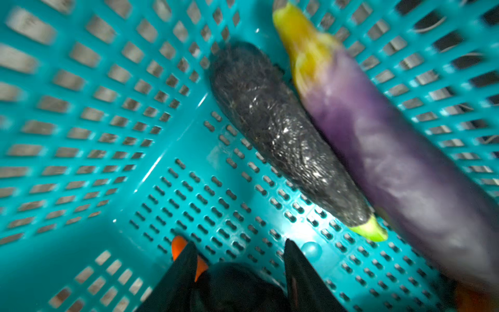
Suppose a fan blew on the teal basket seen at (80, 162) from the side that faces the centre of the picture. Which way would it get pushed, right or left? left
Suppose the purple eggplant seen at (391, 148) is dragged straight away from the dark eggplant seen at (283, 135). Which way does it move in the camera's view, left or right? right
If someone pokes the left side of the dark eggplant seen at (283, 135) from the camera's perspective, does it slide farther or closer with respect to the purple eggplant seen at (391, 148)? closer
